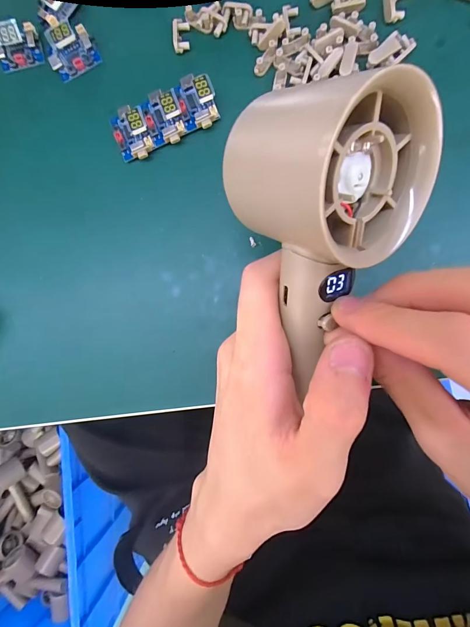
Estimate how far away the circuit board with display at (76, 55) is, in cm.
20.7
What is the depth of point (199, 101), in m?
0.193
